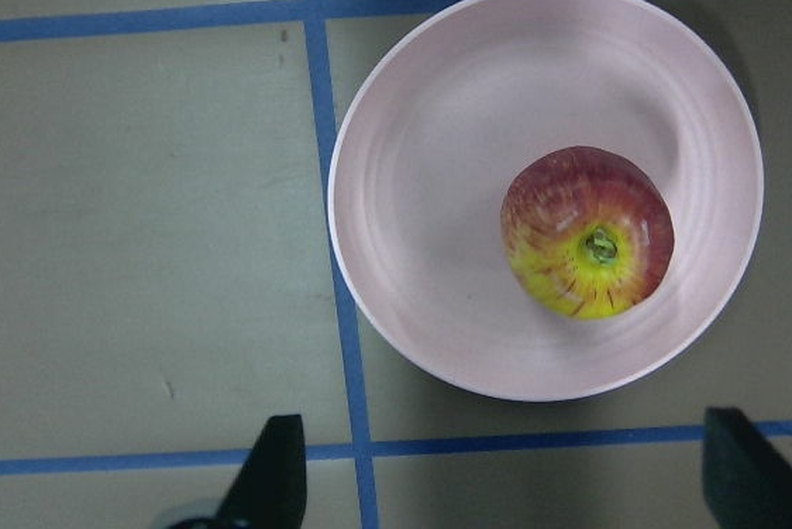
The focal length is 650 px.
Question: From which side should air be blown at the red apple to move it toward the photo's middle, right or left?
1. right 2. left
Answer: 1

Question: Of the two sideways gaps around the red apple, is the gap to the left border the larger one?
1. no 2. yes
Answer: 2

